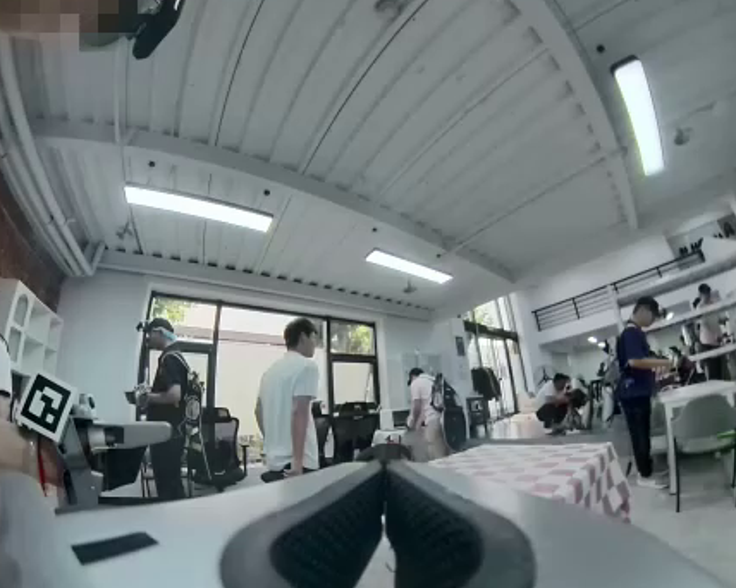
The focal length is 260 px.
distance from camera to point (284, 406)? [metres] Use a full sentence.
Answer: From where the picture was taken, point (284, 406) is about 1.279 metres away.
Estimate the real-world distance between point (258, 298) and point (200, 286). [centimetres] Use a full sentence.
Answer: The distance of point (258, 298) from point (200, 286) is about 83.4 centimetres.
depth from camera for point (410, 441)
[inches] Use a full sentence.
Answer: Point (410, 441) is at a depth of 106.9 inches.
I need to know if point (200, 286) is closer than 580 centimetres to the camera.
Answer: Yes.
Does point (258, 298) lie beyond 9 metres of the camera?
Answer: No.
